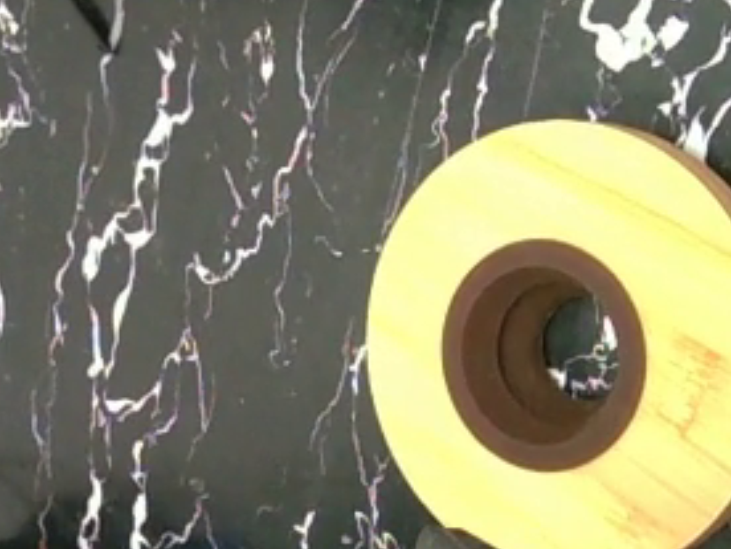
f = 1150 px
[request] Need depth of the spot at [578, 242] from the camera.
[reply] approx. 30.6 cm
[request] Estimate the real-world distance between the spot at [546, 160] and the spot at [570, 316].
[reply] approx. 5.0 cm
[request] Give me the depth of the spot at [546, 160].
[reply] approx. 31.1 cm
[request] Which is the more distant of the spot at [576, 86] and the spot at [231, 96]?
[reply] the spot at [231, 96]
[request] Say the depth of the spot at [239, 351].
[reply] approx. 43.3 cm
[request] Checking: how far is the spot at [570, 316] from my camera right now?
[reply] approx. 33.9 cm
